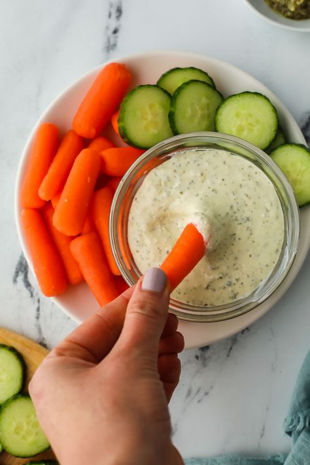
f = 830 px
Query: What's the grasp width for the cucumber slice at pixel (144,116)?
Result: Best guess: 1.8in.
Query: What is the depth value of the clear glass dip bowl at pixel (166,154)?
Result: Roughly 22.9in from the viewpoint.
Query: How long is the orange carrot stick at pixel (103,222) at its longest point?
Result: Around 2.4in long.
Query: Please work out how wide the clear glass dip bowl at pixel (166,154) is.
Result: I'd say 5.0in.
